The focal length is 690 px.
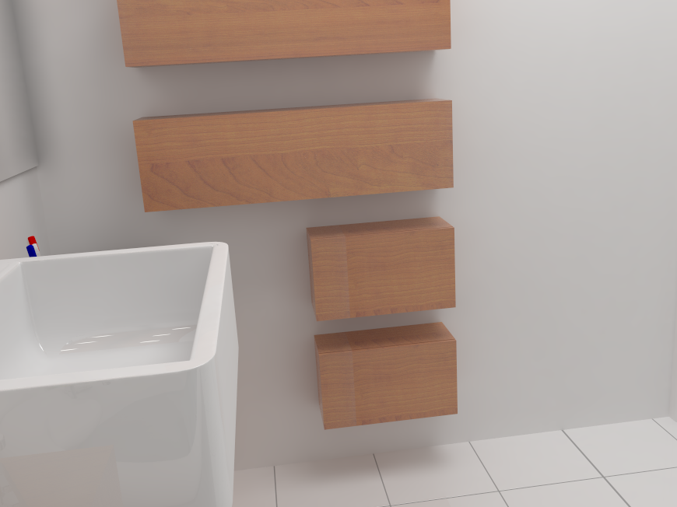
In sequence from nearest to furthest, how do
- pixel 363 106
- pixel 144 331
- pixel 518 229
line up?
pixel 144 331 < pixel 363 106 < pixel 518 229

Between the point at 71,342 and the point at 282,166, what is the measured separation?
74 centimetres

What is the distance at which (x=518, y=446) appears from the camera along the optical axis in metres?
2.31

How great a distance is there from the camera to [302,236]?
211 cm

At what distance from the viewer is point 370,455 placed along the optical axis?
2317 mm

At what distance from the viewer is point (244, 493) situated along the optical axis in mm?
2153

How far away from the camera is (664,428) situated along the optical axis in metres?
2.37

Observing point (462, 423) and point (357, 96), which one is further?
point (462, 423)

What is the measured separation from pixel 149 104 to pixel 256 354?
32.4 inches

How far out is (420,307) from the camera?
2.04 m

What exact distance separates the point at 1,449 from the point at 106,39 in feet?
4.55

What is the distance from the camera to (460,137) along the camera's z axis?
209 cm

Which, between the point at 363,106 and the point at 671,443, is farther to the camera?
the point at 671,443

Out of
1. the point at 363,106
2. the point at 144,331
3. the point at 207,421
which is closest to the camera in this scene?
the point at 207,421

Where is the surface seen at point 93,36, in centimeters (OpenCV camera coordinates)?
(-67, -60, 190)

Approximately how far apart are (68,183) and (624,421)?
1.99 metres

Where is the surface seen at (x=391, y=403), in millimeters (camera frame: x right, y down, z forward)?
(160, 459, 2107)

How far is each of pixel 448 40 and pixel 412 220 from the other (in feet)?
1.79

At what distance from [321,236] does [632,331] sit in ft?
3.77

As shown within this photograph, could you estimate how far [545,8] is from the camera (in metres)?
2.03

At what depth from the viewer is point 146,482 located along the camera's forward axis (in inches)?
33.2

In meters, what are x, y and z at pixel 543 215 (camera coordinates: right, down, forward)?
(0.65, -0.12, 2.19)
